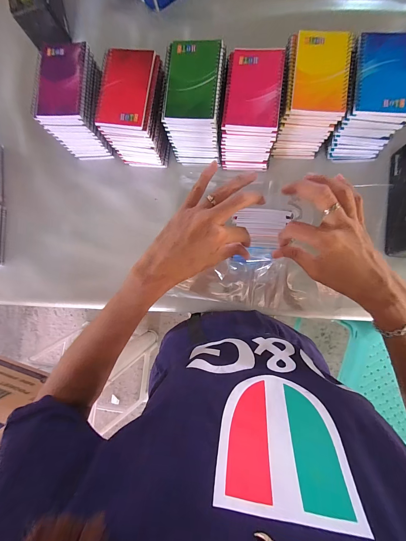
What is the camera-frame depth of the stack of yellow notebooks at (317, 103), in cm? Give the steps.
Edge pixels: (322, 30), (304, 159)
Actual size parallel to the image plane ≈ 23.3 cm
Size in pixels = √((322 − 304)² + (159 − 30)²) = 130 px
Focal length ≈ 250 px
Distance from the camera = focal length × actual size / size in pixels = 250 × 23.3 / 130 = 44.8 cm
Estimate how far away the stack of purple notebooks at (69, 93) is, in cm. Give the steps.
Edge pixels: (66, 44), (84, 160)
Actual size parallel to the image plane ≈ 22.5 cm
Size in pixels = √((84 − 66)² + (160 − 44)²) = 117 px
Distance from the camera = focal length × actual size / size in pixels = 250 × 22.5 / 117 = 48.1 cm
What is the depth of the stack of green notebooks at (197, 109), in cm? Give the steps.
Edge pixels: (197, 40), (189, 165)
Actual size parallel to the image plane ≈ 22.8 cm
Size in pixels = √((197 − 189)² + (165 − 40)²) = 125 px
Distance from the camera = focal length × actual size / size in pixels = 250 × 22.8 / 125 = 45.6 cm
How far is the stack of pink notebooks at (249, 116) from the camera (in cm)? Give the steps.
Edge pixels: (257, 49), (244, 169)
Actual size parallel to the image plane ≈ 22.0 cm
Size in pixels = √((257 − 244)² + (169 − 49)²) = 121 px
Distance from the camera = focal length × actual size / size in pixels = 250 × 22.0 / 121 = 45.5 cm
